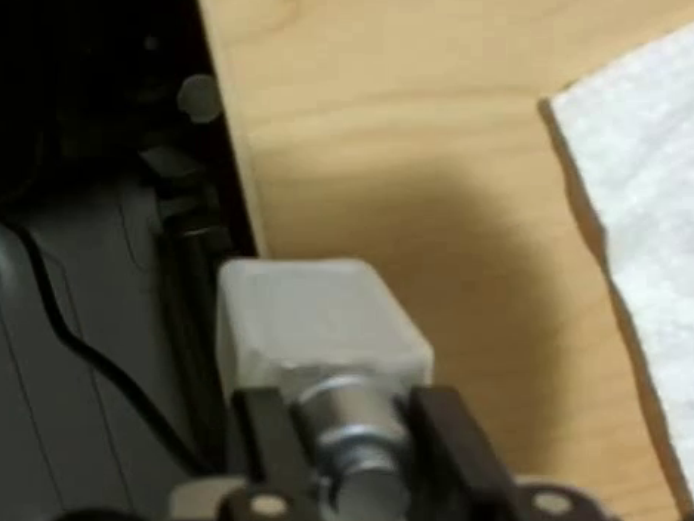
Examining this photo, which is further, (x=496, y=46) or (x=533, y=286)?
(x=533, y=286)

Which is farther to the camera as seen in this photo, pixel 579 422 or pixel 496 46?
pixel 579 422

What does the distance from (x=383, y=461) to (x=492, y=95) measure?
0.090 metres

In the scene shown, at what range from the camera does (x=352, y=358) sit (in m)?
0.170

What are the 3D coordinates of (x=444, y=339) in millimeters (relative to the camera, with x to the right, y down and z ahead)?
(20, 17, 240)

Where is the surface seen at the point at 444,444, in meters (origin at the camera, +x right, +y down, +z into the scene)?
(0.013, 0.026, 0.152)

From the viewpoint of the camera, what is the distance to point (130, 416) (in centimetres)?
86.4

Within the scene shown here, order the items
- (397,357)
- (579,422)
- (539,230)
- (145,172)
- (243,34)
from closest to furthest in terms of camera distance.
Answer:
(397,357)
(243,34)
(539,230)
(579,422)
(145,172)

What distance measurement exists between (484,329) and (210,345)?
639 millimetres

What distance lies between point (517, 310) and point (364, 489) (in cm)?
9.4

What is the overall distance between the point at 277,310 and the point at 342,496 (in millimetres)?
46

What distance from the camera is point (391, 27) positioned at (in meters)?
0.210

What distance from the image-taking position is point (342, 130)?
21.6cm

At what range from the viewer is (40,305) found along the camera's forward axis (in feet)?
2.668

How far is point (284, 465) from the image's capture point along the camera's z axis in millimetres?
141

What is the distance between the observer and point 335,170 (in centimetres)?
22.0

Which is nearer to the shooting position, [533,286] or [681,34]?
[681,34]

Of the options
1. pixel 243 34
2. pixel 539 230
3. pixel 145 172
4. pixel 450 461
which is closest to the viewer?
pixel 450 461

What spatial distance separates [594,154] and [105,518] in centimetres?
13.7

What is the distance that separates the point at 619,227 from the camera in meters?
0.231

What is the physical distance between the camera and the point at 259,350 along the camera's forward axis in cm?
17.3

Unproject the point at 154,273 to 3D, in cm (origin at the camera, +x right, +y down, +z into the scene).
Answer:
(-14.8, 0.9, 82.9)
